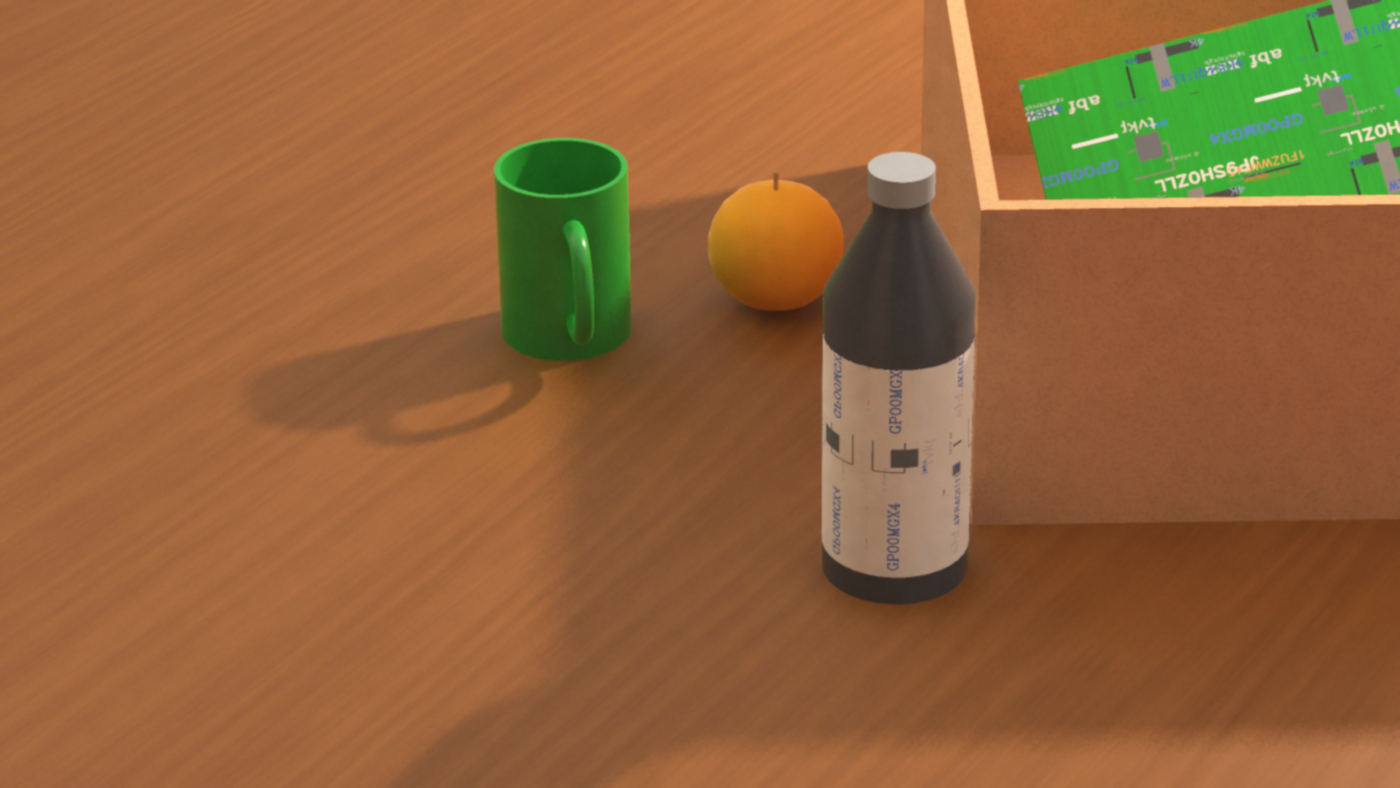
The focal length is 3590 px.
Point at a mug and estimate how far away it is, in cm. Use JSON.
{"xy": [563, 248], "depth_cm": 183.2}
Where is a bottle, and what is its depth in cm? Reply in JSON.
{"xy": [897, 398], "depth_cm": 160.8}
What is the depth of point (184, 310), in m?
1.918
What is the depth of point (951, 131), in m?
1.819
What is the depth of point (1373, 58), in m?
1.821
